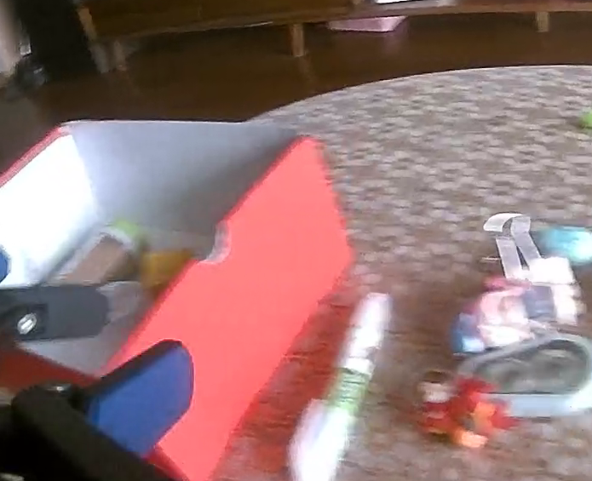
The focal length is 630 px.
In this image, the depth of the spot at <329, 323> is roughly four hundred eighteen millimetres.
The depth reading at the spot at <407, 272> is four hundred thirty-four millimetres.
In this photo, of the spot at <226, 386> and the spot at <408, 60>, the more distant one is the spot at <408, 60>.
